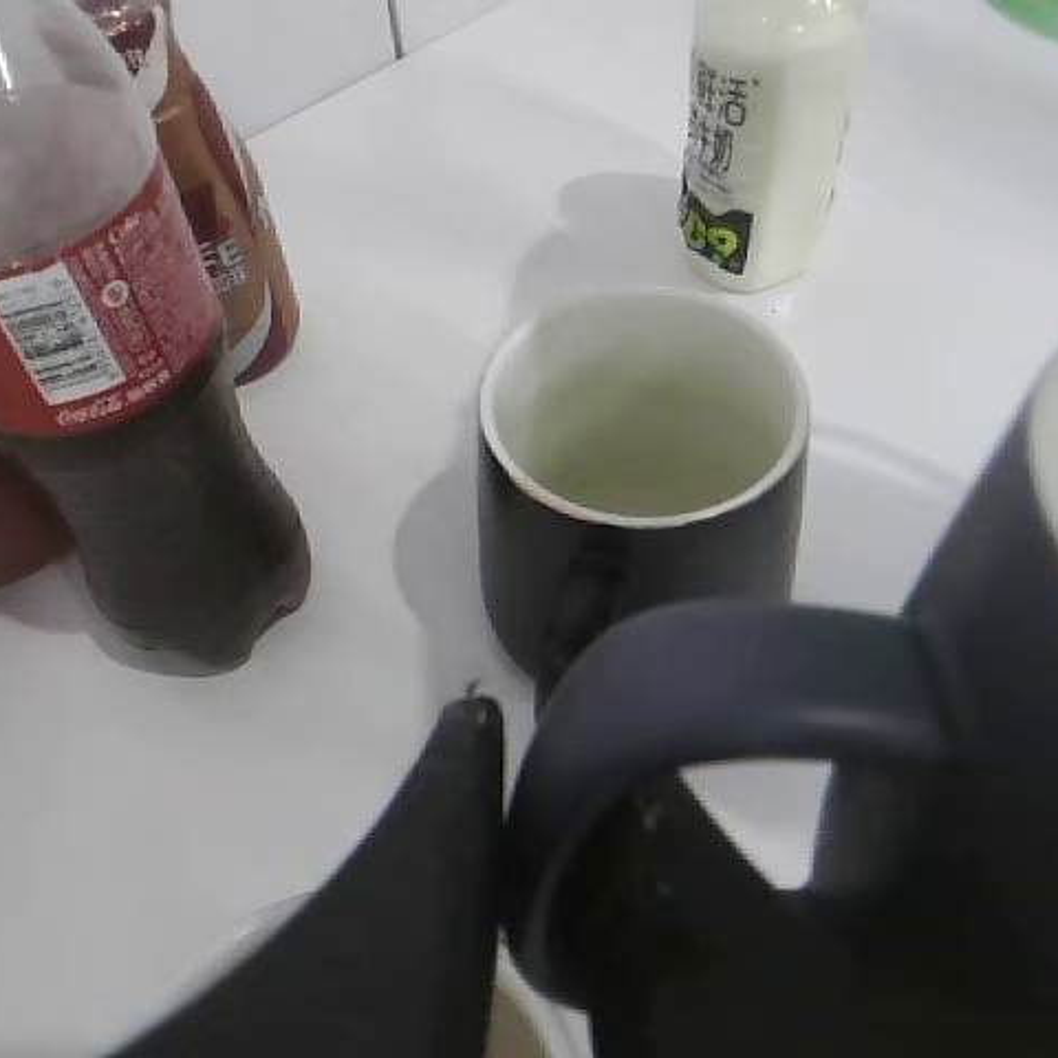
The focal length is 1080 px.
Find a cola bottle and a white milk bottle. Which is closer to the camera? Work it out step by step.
Cola bottle: at (100, 355), depth ≈ 22.0 cm
White milk bottle: at (763, 133), depth ≈ 36.0 cm
Depths: 22.0 < 36.0
Closer: cola bottle
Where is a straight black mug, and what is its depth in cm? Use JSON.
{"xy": [646, 472], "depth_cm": 33.7}
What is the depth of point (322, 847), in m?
0.285
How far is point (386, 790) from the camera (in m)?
0.294
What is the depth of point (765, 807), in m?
0.285
